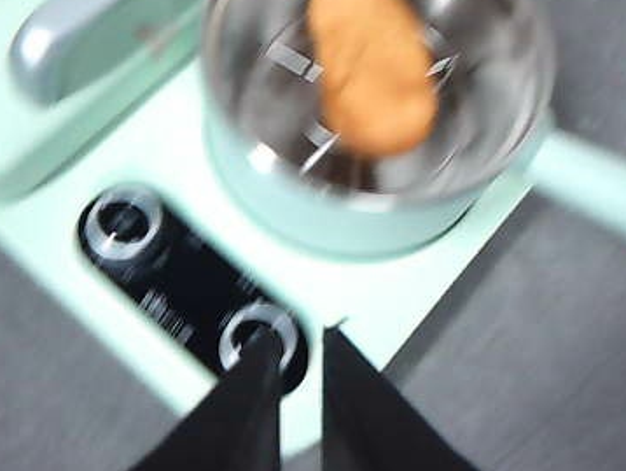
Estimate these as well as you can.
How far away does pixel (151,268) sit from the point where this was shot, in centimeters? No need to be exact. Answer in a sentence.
I'd say 38 centimetres.

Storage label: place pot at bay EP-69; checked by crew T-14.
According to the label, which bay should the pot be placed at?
EP-69

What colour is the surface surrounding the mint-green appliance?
Grey

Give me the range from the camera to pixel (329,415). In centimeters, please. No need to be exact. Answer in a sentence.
The camera is 11 centimetres from pixel (329,415).

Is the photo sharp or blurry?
Blurry

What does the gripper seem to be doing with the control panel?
Reaching for or turning a knob

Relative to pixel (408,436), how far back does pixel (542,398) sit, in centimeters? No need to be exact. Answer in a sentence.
The gap is 35 centimetres.

